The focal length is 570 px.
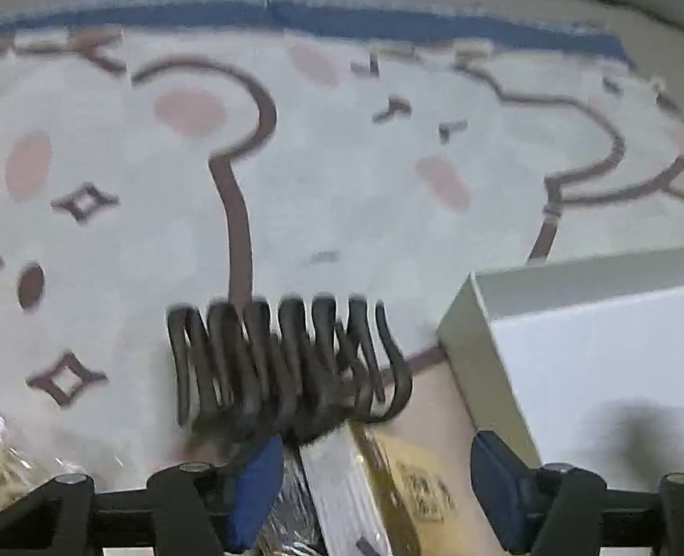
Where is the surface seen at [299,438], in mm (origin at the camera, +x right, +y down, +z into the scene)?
(-17, 63, 217)

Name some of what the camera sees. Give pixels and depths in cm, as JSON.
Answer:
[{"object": "cartoon blanket", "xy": [304, 168], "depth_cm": 33.7}, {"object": "box", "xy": [605, 335], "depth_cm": 31.5}]

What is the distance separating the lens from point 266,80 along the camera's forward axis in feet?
1.215

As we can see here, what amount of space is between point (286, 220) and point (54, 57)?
20.8cm

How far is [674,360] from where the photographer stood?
1.037 feet

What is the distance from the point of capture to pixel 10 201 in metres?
0.272

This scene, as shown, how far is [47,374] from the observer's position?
0.756 feet

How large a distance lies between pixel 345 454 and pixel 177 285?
129 millimetres

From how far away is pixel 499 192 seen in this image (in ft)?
1.209

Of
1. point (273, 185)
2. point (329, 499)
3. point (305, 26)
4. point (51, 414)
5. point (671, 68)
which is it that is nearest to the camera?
point (329, 499)

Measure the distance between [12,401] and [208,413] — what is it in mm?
101

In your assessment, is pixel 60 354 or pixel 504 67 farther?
pixel 504 67

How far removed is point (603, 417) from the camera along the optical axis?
0.282 m

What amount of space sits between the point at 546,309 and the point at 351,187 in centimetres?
13.5

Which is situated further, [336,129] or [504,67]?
[504,67]

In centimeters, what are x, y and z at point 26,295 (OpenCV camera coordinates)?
(-15.6, 0.6, 24.8)

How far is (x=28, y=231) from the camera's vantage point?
26.7 cm

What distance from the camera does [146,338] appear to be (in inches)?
9.95
